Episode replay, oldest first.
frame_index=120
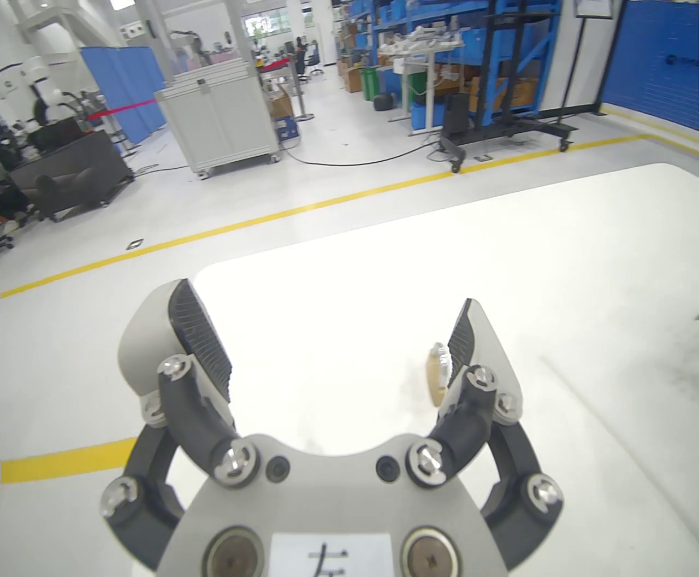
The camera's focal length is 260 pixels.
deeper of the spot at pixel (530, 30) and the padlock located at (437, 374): the spot at pixel (530, 30)
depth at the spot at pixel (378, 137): 2.82 m
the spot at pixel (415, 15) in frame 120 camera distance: 2.91 m
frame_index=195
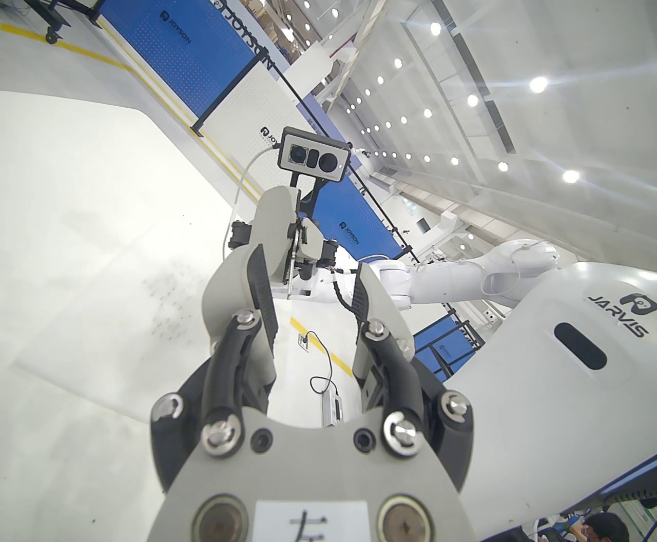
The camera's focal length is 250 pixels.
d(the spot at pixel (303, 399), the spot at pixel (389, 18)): 8.41 m
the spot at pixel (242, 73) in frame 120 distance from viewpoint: 2.24 m
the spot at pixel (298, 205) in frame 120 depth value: 2.00 m
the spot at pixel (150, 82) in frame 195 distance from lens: 2.45 m
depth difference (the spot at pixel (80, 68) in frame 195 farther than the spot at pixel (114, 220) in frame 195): 1.24 m
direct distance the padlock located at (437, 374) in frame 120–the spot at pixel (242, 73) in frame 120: 2.99 m
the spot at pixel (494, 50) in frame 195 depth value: 4.33 m
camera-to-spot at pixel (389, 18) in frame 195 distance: 5.67 m
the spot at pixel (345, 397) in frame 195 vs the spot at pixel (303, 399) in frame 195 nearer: the spot at pixel (303, 399) in frame 195
